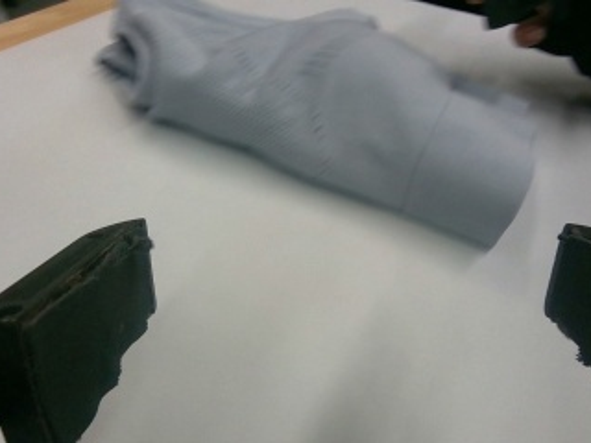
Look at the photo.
The point at (272, 423) closer than the point at (252, 76)? Write 1 for yes and 0 for no.
=> 1
the point at (484, 213) further than 50 centimetres from cam
Write 1 for yes and 0 for no.
=> 0
Check: the garment at (337, 111) nearer than 50 centimetres to camera? Write 1 for yes and 0 for no.
=> 1
Of the point at (322, 301) and the point at (128, 47), which has the smaller depth?
=> the point at (322, 301)
